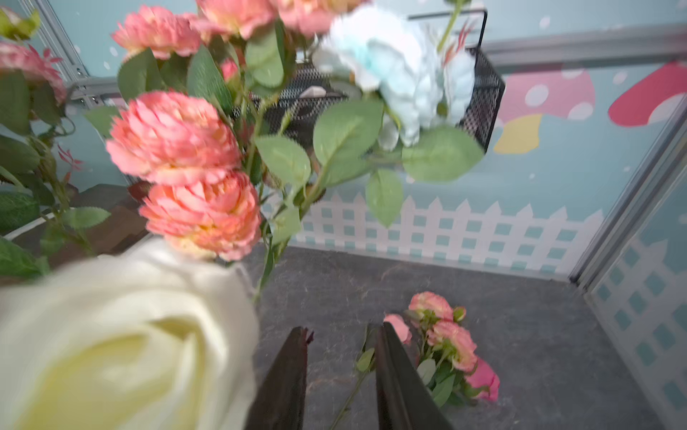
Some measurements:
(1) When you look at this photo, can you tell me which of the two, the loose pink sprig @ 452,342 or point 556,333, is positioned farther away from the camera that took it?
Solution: It's point 556,333.
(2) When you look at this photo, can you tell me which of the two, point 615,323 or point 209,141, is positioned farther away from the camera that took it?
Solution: It's point 615,323.
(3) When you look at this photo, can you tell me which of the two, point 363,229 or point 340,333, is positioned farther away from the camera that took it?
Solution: It's point 363,229.
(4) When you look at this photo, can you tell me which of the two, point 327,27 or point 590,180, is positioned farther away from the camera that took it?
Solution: It's point 590,180.
